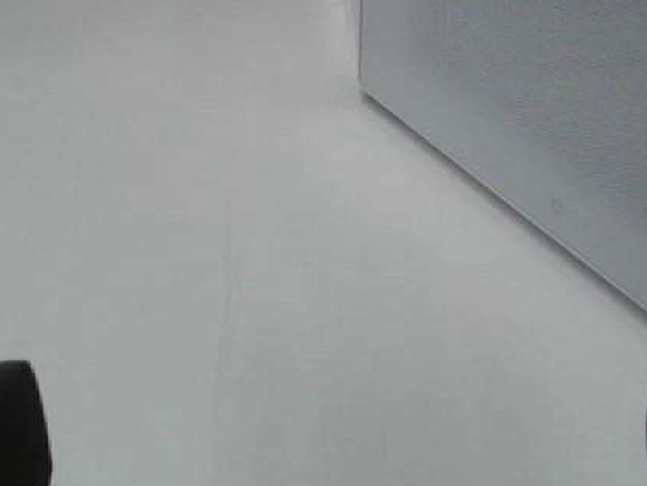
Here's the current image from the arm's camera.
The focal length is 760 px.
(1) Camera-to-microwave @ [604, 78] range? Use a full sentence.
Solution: The microwave @ [604, 78] sits 357 millimetres from the camera.
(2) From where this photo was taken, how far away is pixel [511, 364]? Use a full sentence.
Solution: The distance from the camera to pixel [511, 364] is 402 millimetres.
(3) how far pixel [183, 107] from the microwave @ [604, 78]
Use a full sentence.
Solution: From pixel [183, 107] to the microwave @ [604, 78] it is 293 millimetres.
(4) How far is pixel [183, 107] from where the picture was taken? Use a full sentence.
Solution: The distance between the lens and pixel [183, 107] is 537 millimetres.
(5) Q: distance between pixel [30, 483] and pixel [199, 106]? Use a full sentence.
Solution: Pixel [30, 483] and pixel [199, 106] are 442 millimetres apart.
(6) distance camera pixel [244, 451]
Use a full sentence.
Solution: The distance between the lens and pixel [244, 451] is 378 millimetres.
